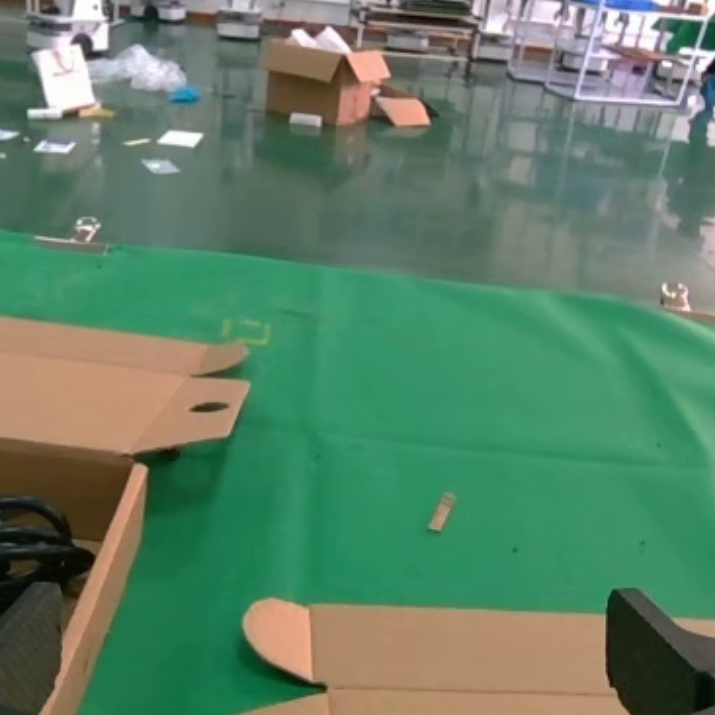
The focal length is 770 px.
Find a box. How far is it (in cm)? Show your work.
Pixel: (321, 83)
Opposite edges: (268, 77), (372, 90)
Span in pixels = sqrt((372 - 268)**2 + (90 - 77)**2) = 105 px
Physical span ~ 58.7 cm
Depth = focal length * physical span / span in pixels = 770 * 58.7 / 105 = 430.5 cm
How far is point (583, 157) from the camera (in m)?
4.26
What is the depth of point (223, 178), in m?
3.33
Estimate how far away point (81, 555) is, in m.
0.35
